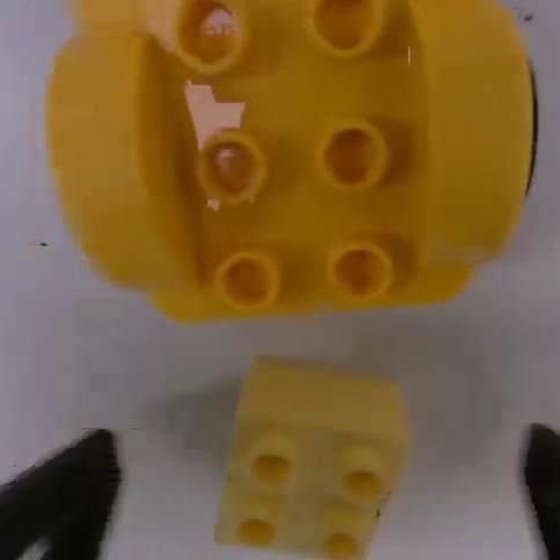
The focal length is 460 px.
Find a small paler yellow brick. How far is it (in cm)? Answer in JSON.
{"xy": [313, 455], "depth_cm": 8.2}
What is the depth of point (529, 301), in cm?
9.1
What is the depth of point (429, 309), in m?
0.092
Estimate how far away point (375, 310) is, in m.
0.093
